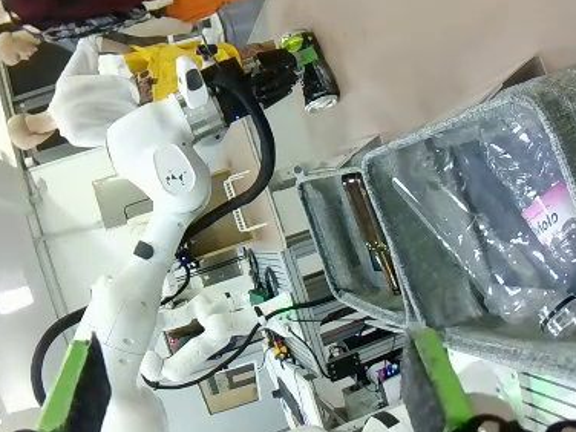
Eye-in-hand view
The distance from the camera to the spot at (2, 238) is 427 cm.
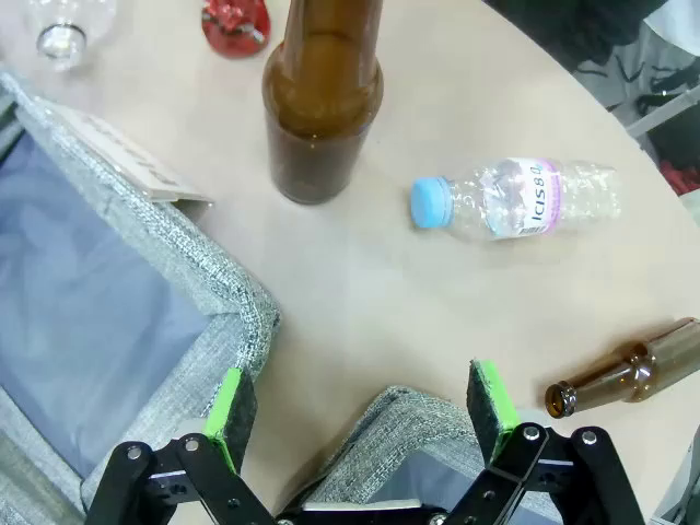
The distance from the camera to the spot at (129, 270) is 23 cm.
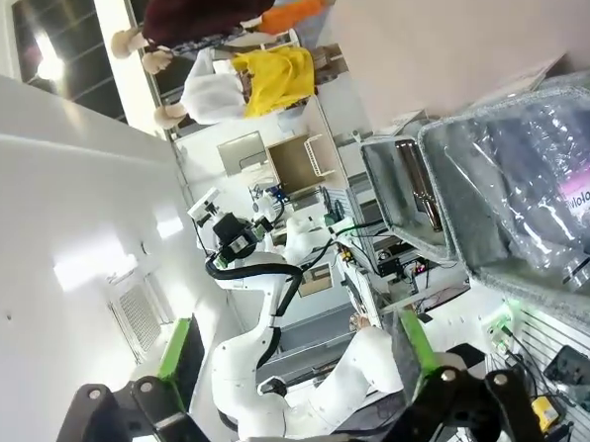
The distance from the camera to the spot at (87, 401) is 8 cm.
